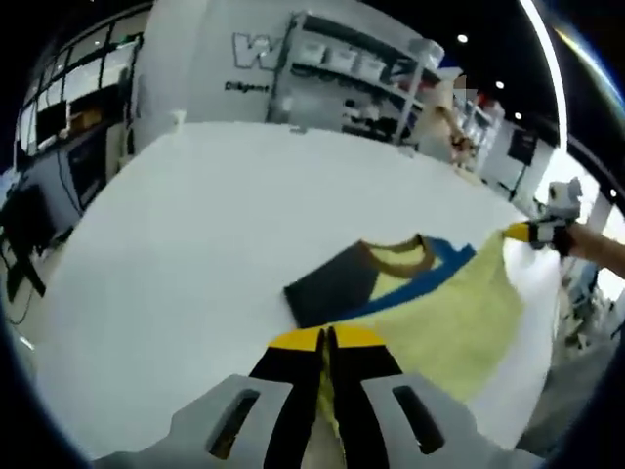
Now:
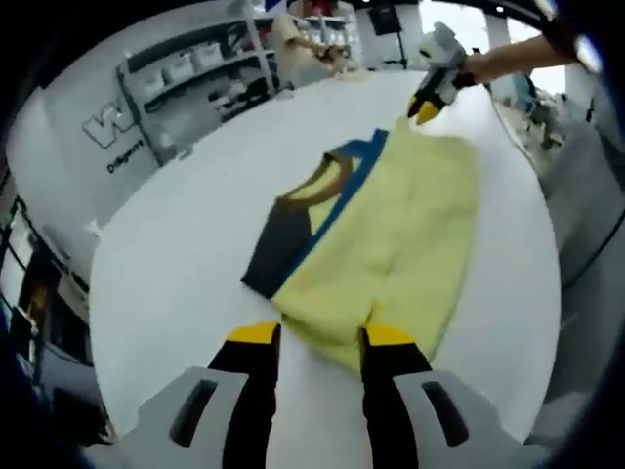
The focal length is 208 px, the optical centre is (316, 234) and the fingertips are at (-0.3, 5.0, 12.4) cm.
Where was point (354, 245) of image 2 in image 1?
[399, 336]
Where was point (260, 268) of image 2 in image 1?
[308, 290]
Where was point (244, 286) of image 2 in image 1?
[283, 297]
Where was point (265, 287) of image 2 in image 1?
[301, 315]
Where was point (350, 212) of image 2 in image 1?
[412, 304]
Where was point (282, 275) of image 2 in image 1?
[324, 316]
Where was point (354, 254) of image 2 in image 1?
[396, 342]
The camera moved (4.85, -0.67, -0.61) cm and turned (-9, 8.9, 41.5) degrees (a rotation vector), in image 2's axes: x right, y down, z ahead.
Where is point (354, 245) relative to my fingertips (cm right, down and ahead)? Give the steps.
Match in image 1: (399, 336)
Lens distortion: too large to triangulate
Depth by eye: about 19.4 cm
Right of the camera = (x - centre x) * depth / focal length = (354 - 316) * 19.4 / 208 = 3.5 cm
Down from the camera = (y - centre y) * depth / focal length = (245 - 234) * 19.4 / 208 = 1.0 cm
Offset = (right, down, depth) - fingertips = (3.5, 1.0, 19.4) - (-0.3, 5.0, 12.4) = (3.8, -4.0, 7.0) cm
Between the fingers? no
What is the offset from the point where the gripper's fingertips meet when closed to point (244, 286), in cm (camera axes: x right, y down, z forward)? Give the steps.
Match in image 1: (283, 297)
Lens distortion: too large to triangulate
Depth by eye: about 20.1 cm
Right of the camera: about -7.4 cm
Down from the camera: about 5.4 cm
Offset = (right, down, depth) - fingertips = (-7.4, 5.4, 20.1) - (-0.3, 5.0, 12.4) = (-7.1, 0.4, 7.7) cm
Between the fingers? no
